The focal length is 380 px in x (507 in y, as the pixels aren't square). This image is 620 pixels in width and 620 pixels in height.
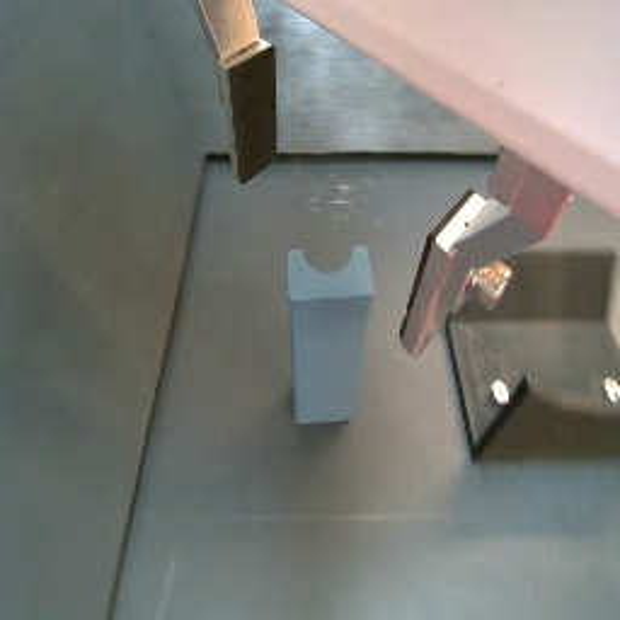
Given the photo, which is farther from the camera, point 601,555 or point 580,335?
point 580,335

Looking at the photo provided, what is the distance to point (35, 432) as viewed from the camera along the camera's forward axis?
194 millimetres

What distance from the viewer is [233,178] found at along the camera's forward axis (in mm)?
364

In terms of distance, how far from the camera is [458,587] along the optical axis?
208mm

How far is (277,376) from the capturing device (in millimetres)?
267

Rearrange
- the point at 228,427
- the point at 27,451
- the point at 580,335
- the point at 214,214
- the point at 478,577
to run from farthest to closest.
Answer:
the point at 214,214 → the point at 580,335 → the point at 228,427 → the point at 478,577 → the point at 27,451

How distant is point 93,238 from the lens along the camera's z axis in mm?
250

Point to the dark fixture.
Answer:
(519,376)

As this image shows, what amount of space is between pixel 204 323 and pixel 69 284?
9.2 cm

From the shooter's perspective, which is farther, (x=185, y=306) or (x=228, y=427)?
(x=185, y=306)

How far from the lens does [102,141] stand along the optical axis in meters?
0.28

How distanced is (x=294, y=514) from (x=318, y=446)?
0.04 meters

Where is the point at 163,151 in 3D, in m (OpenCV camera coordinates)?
(-0.119, -0.104, 0.323)

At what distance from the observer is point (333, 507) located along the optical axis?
228 mm

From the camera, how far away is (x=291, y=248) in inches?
12.71

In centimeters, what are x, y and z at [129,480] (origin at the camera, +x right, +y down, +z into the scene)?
(-10.3, 7.5, 22.4)

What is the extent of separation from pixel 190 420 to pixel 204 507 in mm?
46

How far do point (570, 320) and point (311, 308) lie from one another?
219mm
